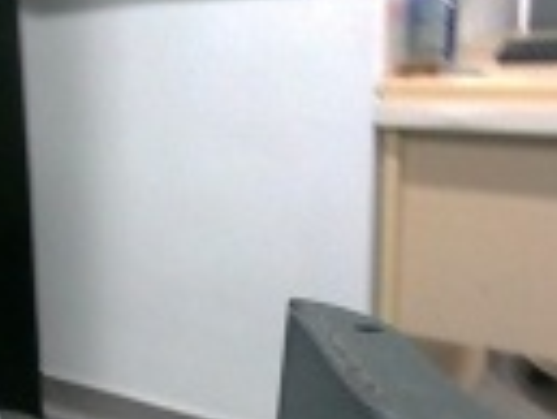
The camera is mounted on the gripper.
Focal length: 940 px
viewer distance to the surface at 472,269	1.58 m.
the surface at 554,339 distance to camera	1.55 m.
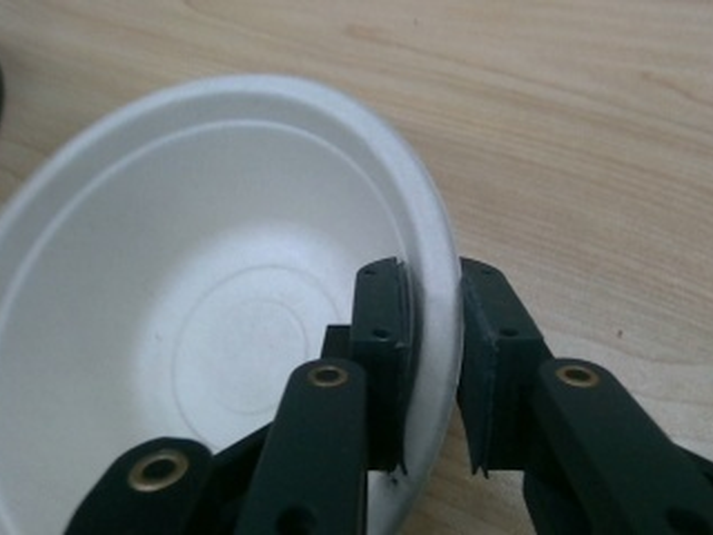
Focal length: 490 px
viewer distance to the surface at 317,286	0.15 m.
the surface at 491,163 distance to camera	0.17 m.
